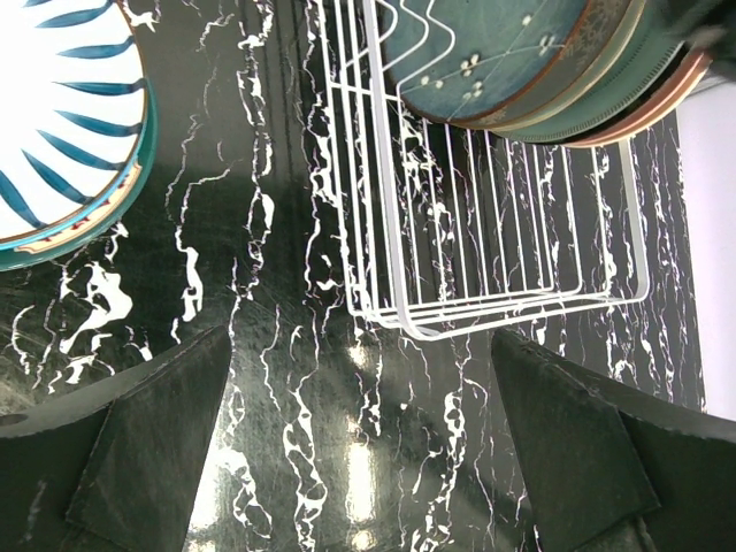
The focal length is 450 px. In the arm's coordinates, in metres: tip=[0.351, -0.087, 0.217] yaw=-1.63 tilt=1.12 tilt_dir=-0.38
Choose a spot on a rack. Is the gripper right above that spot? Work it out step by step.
Rack: at (505, 305)
Going straight down, the gripper lands at: (209, 344)
Error right in the image ≈ 0.306 m
Error up in the image ≈ 0.047 m
Image right, in the arm's axes = (cos(yaw), sin(yaw)) = (cos(-1.63), sin(-1.63)) = (-0.059, -0.998)
Image up, in the arm's axes = (-sin(yaw), cos(yaw)) = (0.998, -0.059)
Move = error right · image right + error up · image up = 0.306 · (-0.059, -0.998) + 0.047 · (0.998, -0.059) = (0.029, -0.308) m
Goal = tip + move = (0.351, -0.087) + (0.029, -0.308) = (0.380, -0.395) m
Distance to move = √(0.029² + (-0.308)²) = 0.309 m
Lined up (within 0.02 m)? 0.309 ≥ 0.02, so no
